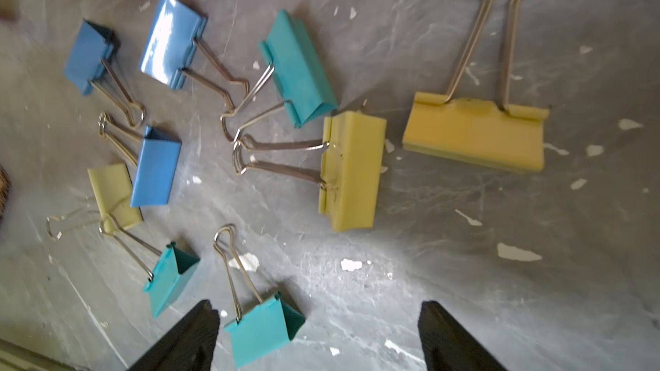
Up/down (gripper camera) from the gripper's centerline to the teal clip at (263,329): down
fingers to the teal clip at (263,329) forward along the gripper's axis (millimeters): 34
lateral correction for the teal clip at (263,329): left
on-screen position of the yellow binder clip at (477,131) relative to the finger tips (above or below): above
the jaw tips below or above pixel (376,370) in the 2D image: above
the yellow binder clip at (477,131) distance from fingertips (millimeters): 96
